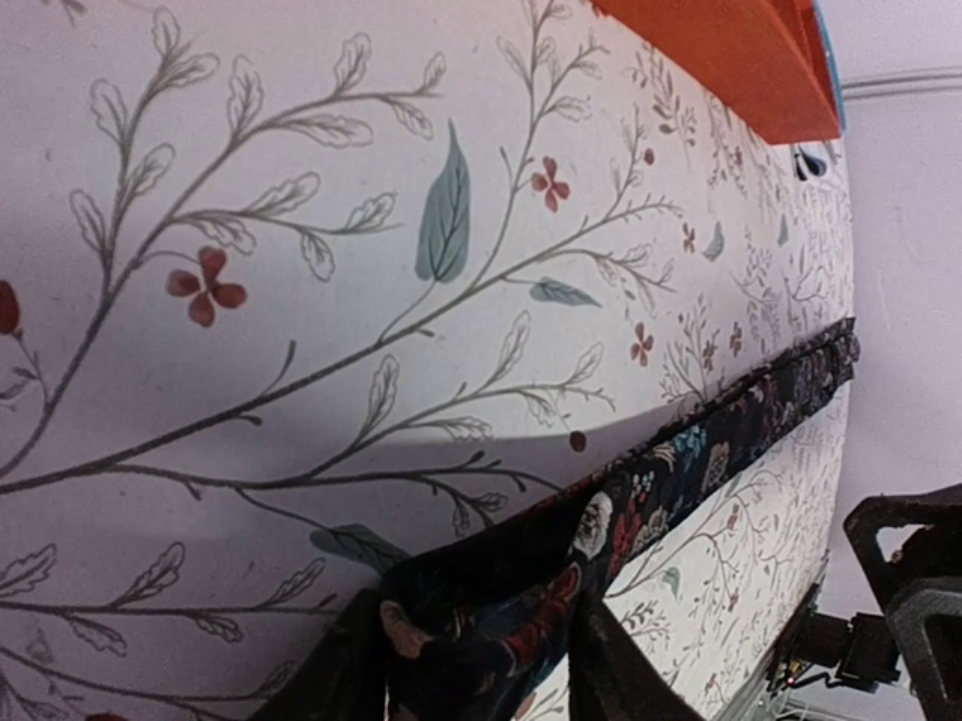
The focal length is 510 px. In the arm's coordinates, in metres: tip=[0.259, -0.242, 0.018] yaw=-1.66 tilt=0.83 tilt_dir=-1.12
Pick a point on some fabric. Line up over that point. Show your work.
Fabric: at (472, 597)
Going straight down, the gripper lands at: (477, 612)
Offset right in the picture ≈ 0.005 m
Offset up in the picture ≈ -0.002 m
Picture right, in the arm's axes = (cos(yaw), sin(yaw)) = (cos(-1.66), sin(-1.66)) = (-0.089, -0.996)
Picture up, in the arm's axes = (-sin(yaw), cos(yaw)) = (0.996, -0.089)
Move = offset right × picture right + offset up × picture up = 0.005 × (-0.089, -0.996) + (-0.002) × (0.996, -0.089) = (-0.002, -0.005) m
New position = tip + move = (0.259, -0.242) + (-0.002, -0.005) = (0.257, -0.247) m
Length of the move = √((-0.002)² + (-0.005)²) = 0.005 m
Lined up already (within 0.02 m)? 0.005 < 0.02, so yes
